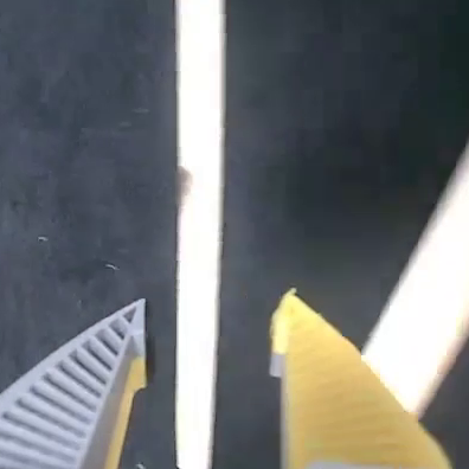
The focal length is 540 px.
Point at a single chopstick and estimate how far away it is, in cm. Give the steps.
Location: (199, 171)
Edges: (178, 241), (222, 241)
Apparent size = 222 - 178 = 44 px
True size: about 1.5 cm
Distance from the camera = focal length * true size / apparent size = 540 * 1.5 / 44 = 18.4 cm
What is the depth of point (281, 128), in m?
0.179
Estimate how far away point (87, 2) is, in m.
0.173
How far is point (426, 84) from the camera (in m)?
0.174
